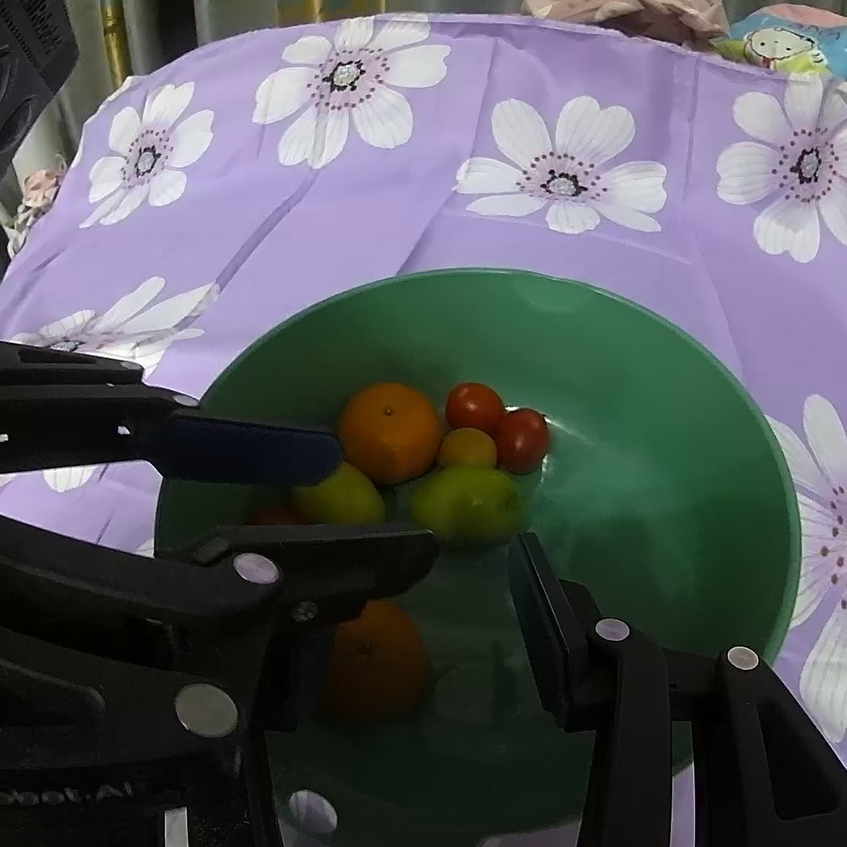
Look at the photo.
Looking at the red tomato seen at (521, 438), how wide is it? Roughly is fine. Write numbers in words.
Twenty-five millimetres
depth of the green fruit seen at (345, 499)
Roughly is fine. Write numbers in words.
One hundred seventy-two millimetres
